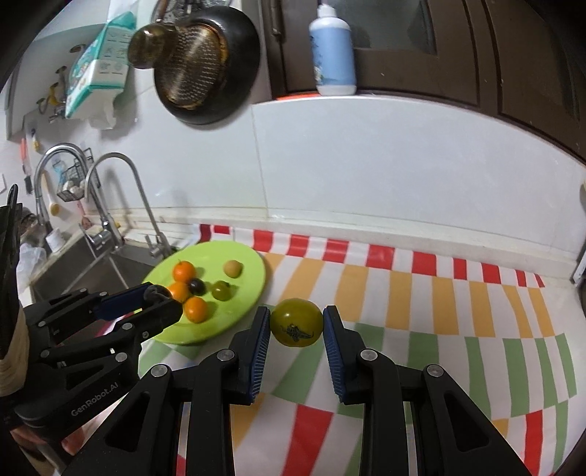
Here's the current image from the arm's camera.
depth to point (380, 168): 296 millimetres
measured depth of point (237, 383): 68 millimetres
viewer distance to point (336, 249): 367 millimetres
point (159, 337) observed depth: 235 millimetres
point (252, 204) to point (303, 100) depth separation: 138 millimetres
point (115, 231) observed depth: 500 millimetres
